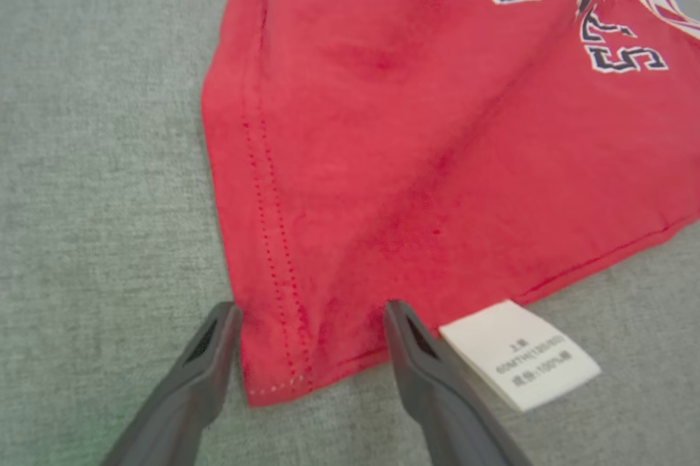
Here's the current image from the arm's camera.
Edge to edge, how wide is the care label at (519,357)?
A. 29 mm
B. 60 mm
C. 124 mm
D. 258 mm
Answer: A.
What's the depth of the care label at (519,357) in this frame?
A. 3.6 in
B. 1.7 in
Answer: A.
